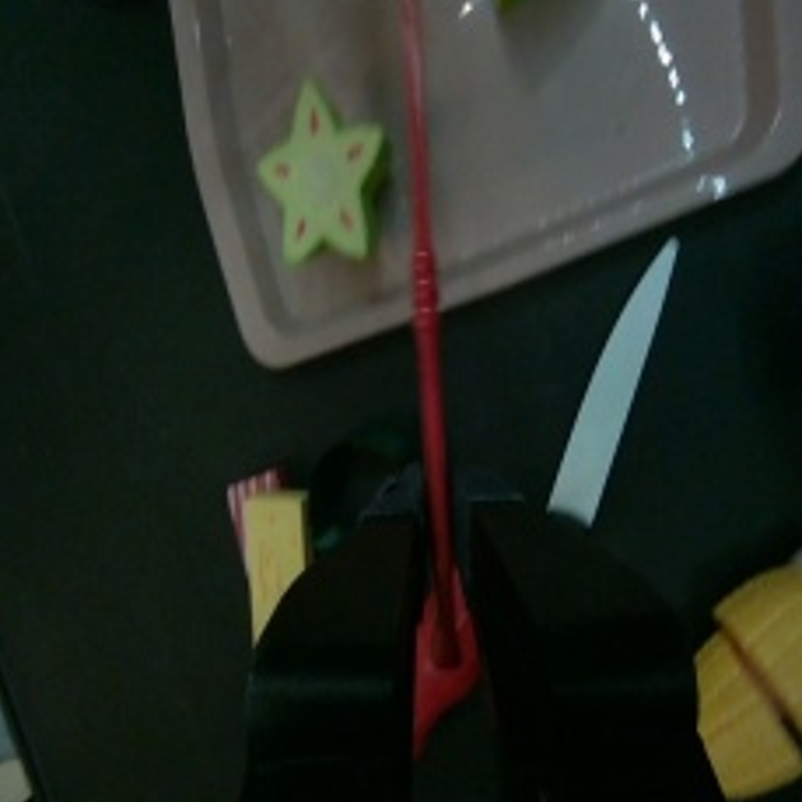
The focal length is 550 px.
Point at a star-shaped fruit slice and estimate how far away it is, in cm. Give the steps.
Location: (323, 180)
Edges: (261, 167), (375, 183)
Size in pixels = sqrt((375 - 261)^2 + (183 - 167)^2) = 115 px
Actual size ≈ 4.7 cm
Distance from the camera = focal length * actual size / size in pixels = 550 * 4.7 / 115 = 22.5 cm
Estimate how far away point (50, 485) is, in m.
0.299
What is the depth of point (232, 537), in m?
0.268
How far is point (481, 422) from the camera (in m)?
0.230
